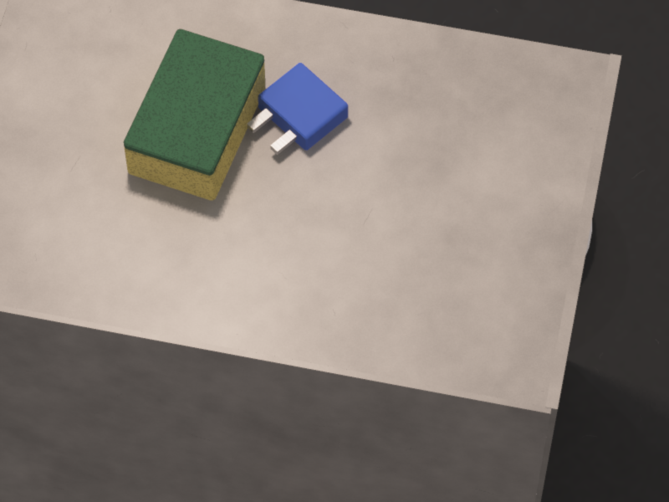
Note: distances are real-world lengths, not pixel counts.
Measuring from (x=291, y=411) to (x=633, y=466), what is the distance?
47.7 cm

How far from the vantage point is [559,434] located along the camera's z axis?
6.541 feet

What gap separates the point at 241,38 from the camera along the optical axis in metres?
1.642

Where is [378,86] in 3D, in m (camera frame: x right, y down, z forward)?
(0.028, -0.105, 1.625)

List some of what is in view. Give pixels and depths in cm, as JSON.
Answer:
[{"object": "sponge", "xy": [195, 114], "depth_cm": 157.0}]

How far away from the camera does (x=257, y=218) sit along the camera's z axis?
62.13 inches

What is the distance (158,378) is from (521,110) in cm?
28.7

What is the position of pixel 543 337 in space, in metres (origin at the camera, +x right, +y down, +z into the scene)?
(0.127, 0.053, 1.538)

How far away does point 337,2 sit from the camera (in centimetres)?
219.0

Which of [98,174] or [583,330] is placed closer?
[98,174]

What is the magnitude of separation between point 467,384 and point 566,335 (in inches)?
2.71

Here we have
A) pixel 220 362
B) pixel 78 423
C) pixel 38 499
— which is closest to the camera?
pixel 220 362

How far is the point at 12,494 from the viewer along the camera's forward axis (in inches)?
71.23

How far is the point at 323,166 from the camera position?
159.6 cm

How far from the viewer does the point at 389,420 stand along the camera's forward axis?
61.78 inches

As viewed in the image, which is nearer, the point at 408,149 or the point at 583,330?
the point at 408,149

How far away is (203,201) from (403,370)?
17.0 centimetres

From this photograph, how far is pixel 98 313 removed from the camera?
1546 millimetres
